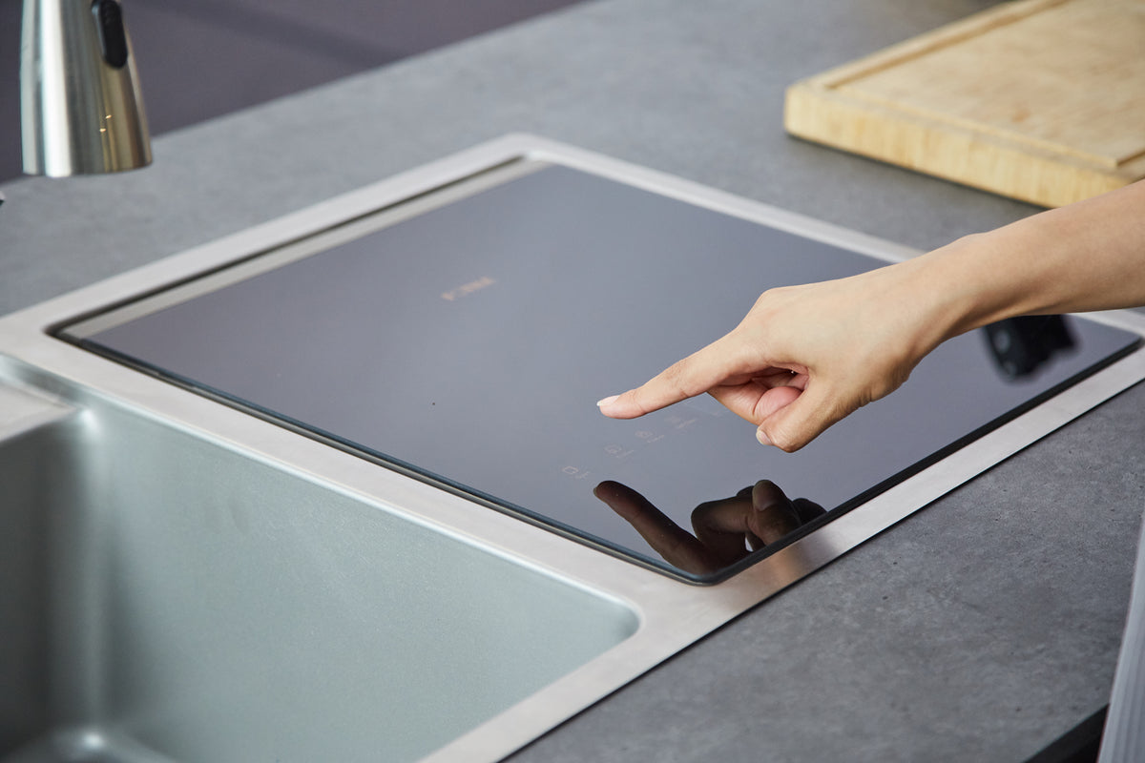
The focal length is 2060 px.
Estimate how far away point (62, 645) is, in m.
1.046
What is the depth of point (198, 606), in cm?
101.0
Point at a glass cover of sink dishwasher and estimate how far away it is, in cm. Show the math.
Pixel: (560, 337)
Edges: (71, 328), (1121, 353)
Size in the image = √((1121 − 71)² + (353 − 328)²) = 1050 px
True size ≈ 54.0 cm
Distance from the camera = focal length × true size ÷ size in the image = 2060 × 54.0 ÷ 1050 = 105.9 cm
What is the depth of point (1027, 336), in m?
1.071
